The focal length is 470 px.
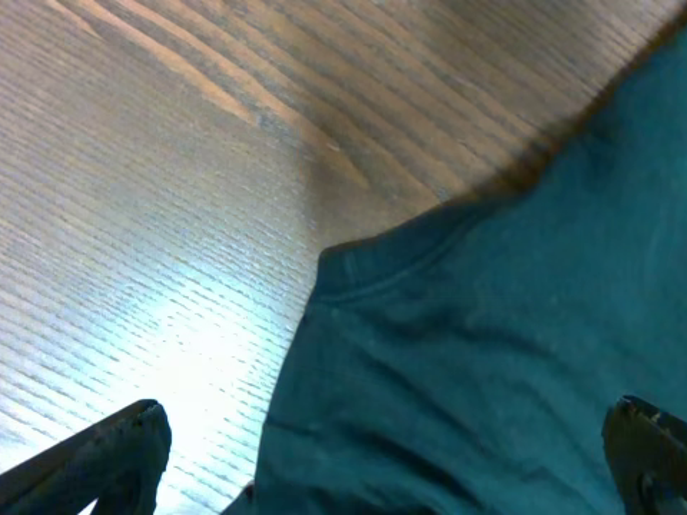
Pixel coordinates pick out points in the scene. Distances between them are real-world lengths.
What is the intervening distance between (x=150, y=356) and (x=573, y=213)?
219 millimetres

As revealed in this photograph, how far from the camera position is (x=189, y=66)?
0.711ft

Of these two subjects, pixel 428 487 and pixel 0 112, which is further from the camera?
pixel 428 487

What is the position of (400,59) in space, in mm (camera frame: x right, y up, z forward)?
(28, 95, 221)

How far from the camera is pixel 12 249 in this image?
22.2cm

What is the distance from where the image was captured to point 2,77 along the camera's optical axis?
0.701 ft

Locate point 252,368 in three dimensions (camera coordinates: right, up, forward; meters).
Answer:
(-0.044, -0.054, 0.233)

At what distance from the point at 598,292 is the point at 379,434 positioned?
0.136m

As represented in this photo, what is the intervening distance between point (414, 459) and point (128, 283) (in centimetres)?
16.5

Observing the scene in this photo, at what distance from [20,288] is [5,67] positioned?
9.6 cm

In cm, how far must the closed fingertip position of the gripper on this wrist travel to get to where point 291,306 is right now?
14.1

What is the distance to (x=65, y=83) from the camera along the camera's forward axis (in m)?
0.215

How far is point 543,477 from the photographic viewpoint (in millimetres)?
241

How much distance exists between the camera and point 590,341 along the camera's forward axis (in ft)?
0.774

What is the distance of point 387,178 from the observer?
0.227 m

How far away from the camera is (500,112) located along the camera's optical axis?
8.90 inches

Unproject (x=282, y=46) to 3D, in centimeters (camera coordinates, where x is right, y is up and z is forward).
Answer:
(-2.7, 9.7, 21.8)

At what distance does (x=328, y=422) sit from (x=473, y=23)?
0.684 ft

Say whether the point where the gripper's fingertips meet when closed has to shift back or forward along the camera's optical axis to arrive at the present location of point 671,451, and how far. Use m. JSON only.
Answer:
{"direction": "back", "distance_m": 0.026}

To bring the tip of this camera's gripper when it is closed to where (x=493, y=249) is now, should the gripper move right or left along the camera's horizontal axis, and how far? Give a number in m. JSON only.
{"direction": "right", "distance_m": 0.066}

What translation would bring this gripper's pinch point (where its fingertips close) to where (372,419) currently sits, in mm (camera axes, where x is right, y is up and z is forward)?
(7, -47, 137)

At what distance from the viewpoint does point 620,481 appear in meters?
0.086

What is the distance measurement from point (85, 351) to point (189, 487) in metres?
0.084
